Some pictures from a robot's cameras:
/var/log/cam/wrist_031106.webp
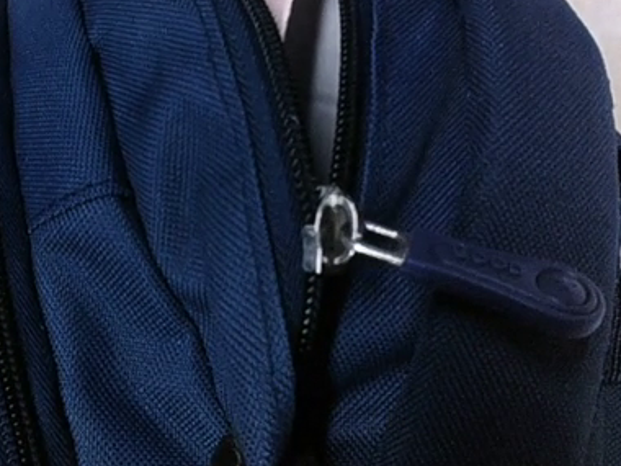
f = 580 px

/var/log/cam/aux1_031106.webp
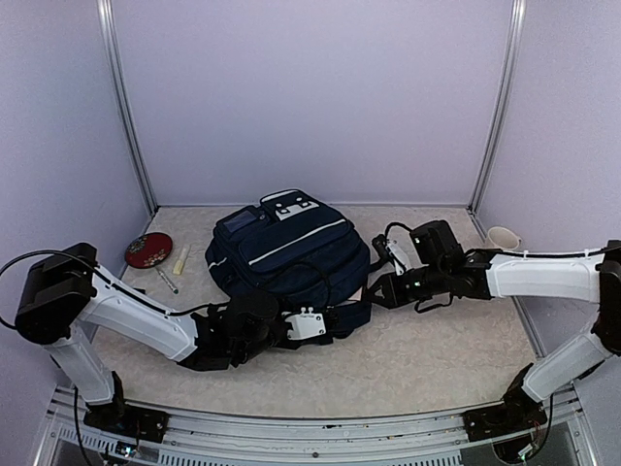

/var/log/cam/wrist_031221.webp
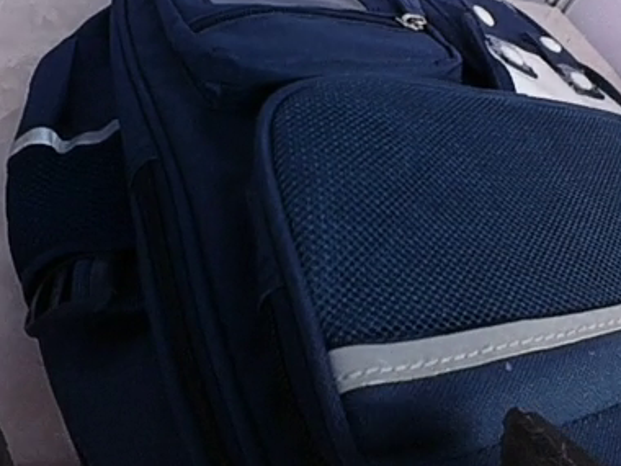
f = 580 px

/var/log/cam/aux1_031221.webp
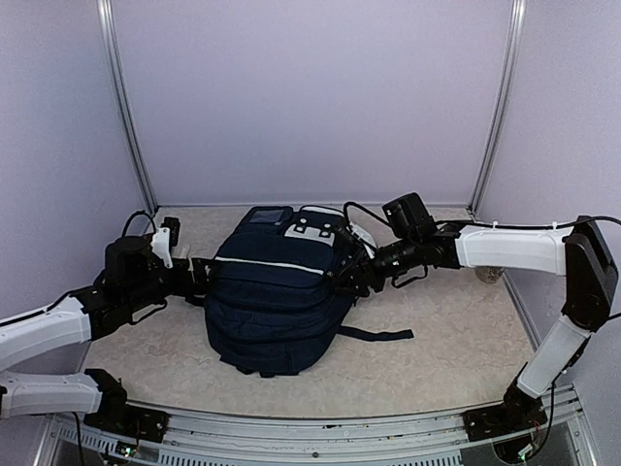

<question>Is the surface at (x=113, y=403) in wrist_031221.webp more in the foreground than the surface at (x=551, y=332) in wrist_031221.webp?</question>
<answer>Nope.</answer>
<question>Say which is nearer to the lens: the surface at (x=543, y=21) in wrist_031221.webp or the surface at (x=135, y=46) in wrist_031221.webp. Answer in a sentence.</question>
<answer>The surface at (x=135, y=46) in wrist_031221.webp is closest.</answer>
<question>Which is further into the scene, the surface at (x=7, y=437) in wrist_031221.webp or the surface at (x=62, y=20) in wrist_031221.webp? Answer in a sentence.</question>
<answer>The more distant is the surface at (x=62, y=20) in wrist_031221.webp.</answer>
